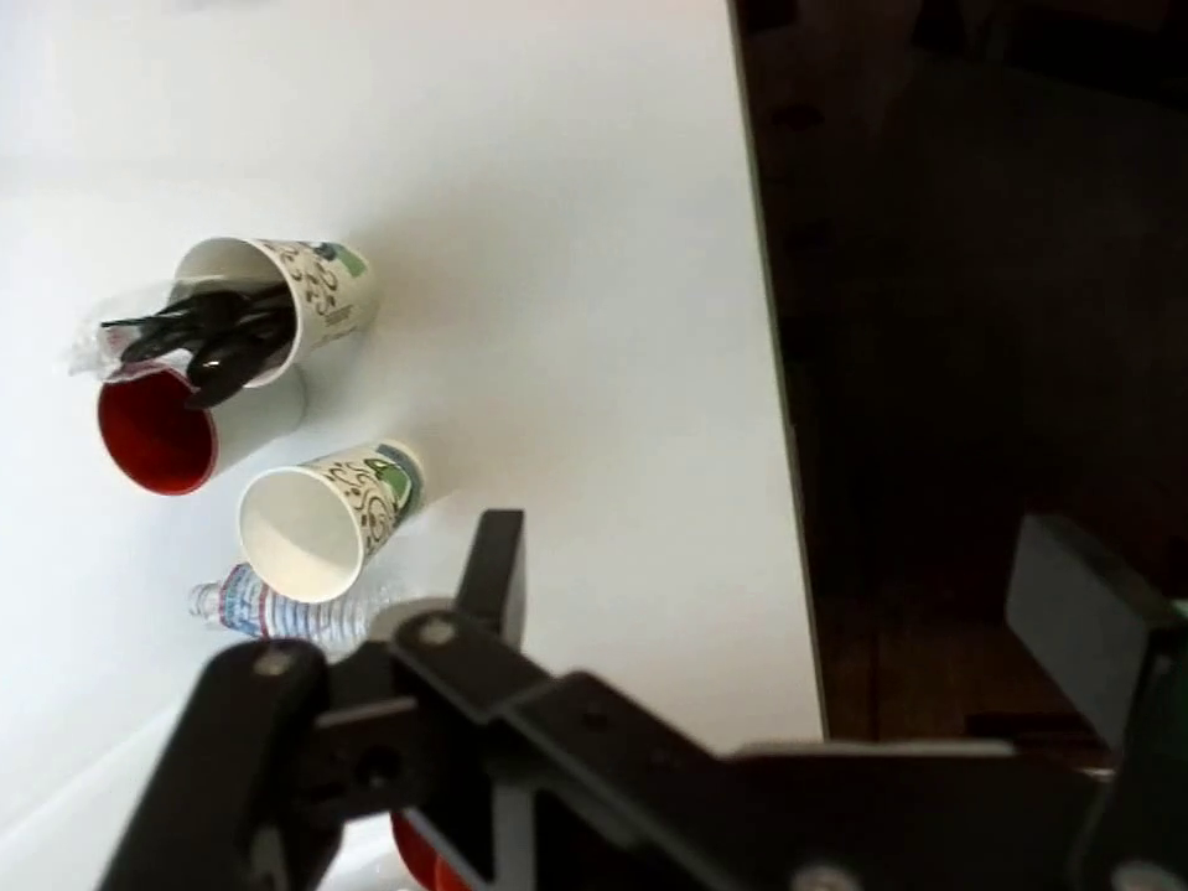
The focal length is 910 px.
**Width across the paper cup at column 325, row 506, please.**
approximately 11.2 centimetres

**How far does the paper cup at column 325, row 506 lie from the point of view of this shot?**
approximately 58.1 centimetres

